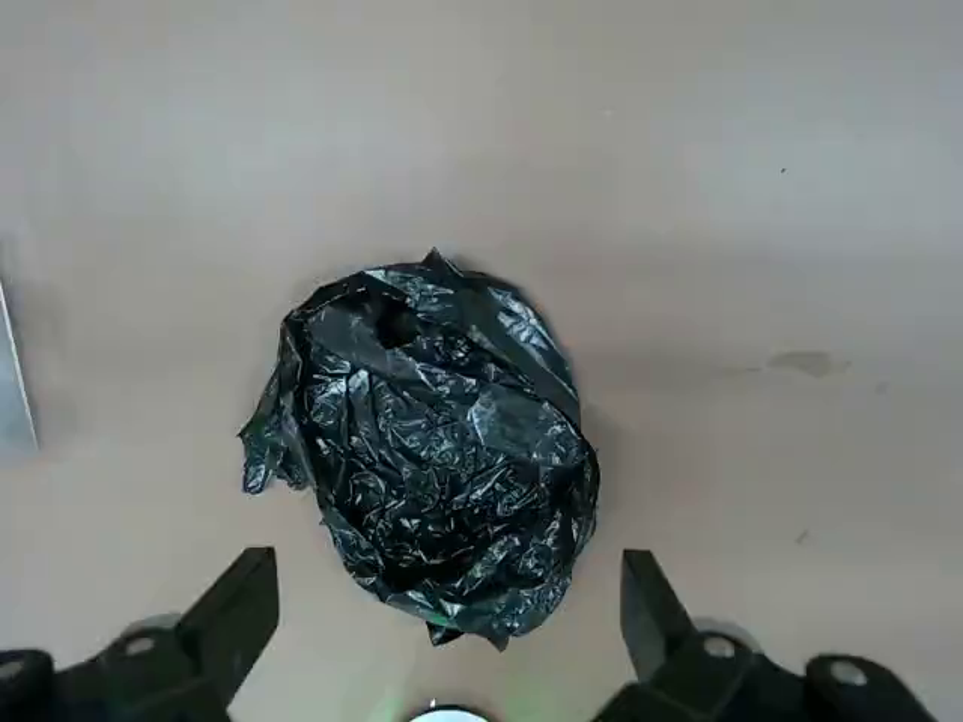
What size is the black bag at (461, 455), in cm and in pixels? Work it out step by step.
Actual size ≈ 36.9 cm
Edges: (290, 315), (578, 552)
Size in pixels = sqrt((578 - 290)^2 + (552 - 315)^2) = 373 px
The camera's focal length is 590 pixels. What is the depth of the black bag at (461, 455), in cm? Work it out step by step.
Depth = focal length * actual size / size in pixels = 590 * 36.9 / 373 = 58.4 cm
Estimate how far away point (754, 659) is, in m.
0.094
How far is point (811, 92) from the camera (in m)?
0.522
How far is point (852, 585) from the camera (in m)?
0.670
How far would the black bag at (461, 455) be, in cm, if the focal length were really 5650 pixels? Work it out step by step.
Depth = focal length * actual size / size in pixels = 5650 * 36.9 / 373 = 558.9 cm
